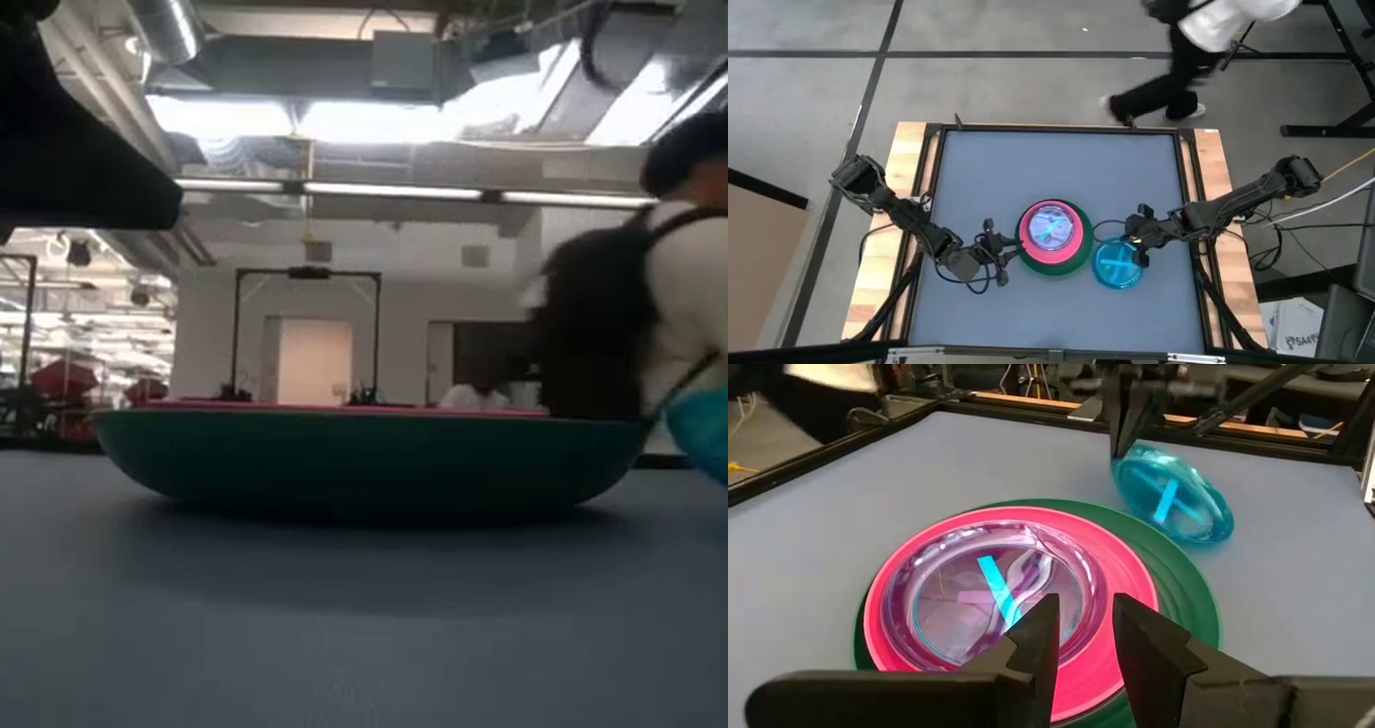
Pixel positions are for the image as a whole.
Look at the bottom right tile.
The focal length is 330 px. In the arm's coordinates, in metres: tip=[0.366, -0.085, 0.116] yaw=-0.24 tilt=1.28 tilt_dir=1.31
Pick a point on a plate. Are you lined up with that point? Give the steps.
Plate: pixel (1173, 497)
Going straight down, the gripper lands at: (1067, 717)
Gap right in the picture ≈ 0.115 m
Gap up in the picture ≈ 0.224 m
Picture right, in the arm's axes = (cos(yaw), sin(yaw)) = (cos(-0.24), sin(-0.24)) = (0.971, -0.238)
Picture up, in the arm's axes = (-sin(yaw), cos(yaw)) = (0.238, 0.971)
Move = gap right × picture right + gap up × picture up = 0.115 × (0.971, -0.238) + 0.224 × (0.238, 0.971) = (0.165, 0.190) m
Goal = tip + move = (0.366, -0.085) + (0.165, 0.190) = (0.531, 0.105) m
Distance to move = √(0.165² + 0.190²) = 0.252 m
Lined up (within 0.02 m)? 0.252 ≥ 0.02, so no
